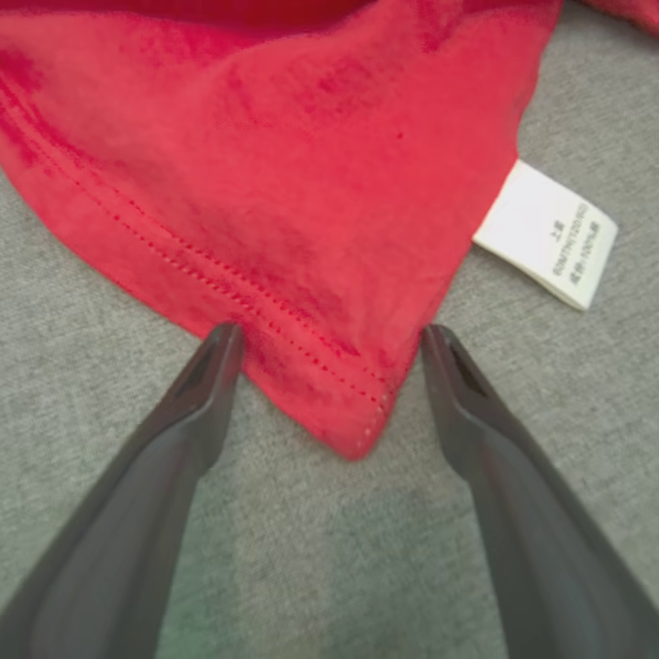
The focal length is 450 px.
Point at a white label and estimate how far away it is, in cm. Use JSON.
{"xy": [547, 233], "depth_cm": 10.5}
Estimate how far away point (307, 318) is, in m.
0.10
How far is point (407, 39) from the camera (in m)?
0.12
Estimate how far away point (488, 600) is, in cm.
8.6
